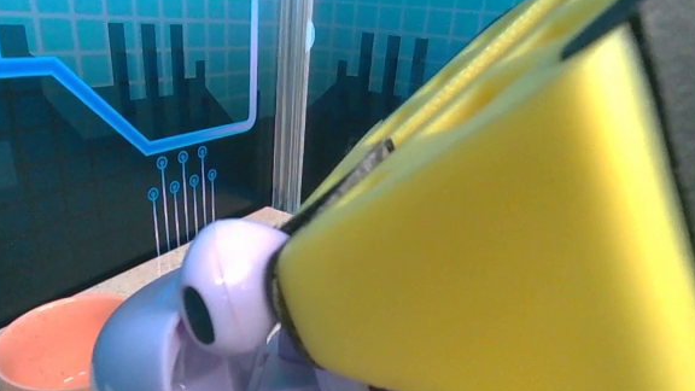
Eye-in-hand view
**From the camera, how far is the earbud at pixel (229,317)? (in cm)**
Around 4.9 centimeters.

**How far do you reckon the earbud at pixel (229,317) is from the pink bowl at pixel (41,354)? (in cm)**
Around 41.3 centimeters.

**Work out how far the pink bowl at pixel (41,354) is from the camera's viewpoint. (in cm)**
Around 38.2 centimeters.

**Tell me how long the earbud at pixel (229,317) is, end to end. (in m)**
Around 0.015 meters.

